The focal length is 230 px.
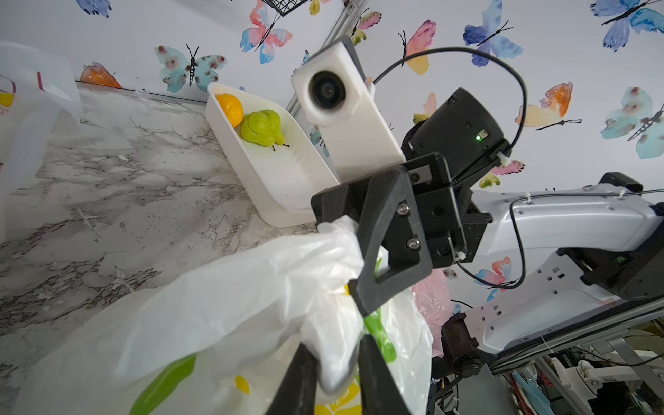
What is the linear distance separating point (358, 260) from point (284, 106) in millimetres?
857

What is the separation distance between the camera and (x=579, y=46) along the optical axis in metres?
0.513

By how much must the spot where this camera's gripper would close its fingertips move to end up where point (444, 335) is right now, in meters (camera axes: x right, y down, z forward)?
(0.212, 0.175, 0.358)

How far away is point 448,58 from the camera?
0.624m

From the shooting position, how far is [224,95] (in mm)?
506

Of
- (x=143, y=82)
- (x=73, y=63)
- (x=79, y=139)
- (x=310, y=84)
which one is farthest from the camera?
(x=143, y=82)

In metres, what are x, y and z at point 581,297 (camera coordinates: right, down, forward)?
(0.325, 0.106, 0.306)

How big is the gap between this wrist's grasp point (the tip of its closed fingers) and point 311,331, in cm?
2.3

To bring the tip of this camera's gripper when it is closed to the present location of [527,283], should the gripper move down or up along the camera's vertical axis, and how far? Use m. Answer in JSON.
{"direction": "down", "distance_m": 0.056}

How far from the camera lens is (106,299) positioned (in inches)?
9.72

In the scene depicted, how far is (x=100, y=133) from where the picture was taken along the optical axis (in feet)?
1.150

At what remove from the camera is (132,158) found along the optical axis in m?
0.358

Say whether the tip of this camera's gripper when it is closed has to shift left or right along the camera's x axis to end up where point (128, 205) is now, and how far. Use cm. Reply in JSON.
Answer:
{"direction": "left", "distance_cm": 28.2}

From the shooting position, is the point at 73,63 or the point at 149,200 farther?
the point at 73,63

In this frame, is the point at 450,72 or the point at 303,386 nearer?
the point at 303,386

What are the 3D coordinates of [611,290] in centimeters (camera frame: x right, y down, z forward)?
(34.0, 9.1, 28.6)

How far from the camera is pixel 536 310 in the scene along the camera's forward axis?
34.2 centimetres

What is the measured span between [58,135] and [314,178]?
1.489 ft

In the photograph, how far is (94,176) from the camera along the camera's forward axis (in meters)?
0.310

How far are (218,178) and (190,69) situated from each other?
0.860 feet

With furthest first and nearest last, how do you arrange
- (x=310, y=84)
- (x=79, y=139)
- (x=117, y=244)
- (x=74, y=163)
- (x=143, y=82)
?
(x=143, y=82), (x=79, y=139), (x=74, y=163), (x=117, y=244), (x=310, y=84)

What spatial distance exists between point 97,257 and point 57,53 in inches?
13.08

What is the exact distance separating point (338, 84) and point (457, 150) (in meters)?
0.112

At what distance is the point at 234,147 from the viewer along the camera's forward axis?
454 mm

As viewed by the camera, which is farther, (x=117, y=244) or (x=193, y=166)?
(x=193, y=166)

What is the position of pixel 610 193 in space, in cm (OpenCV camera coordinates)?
(29.4, -1.8, 24.7)

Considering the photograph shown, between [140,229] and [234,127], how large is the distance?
0.309 m
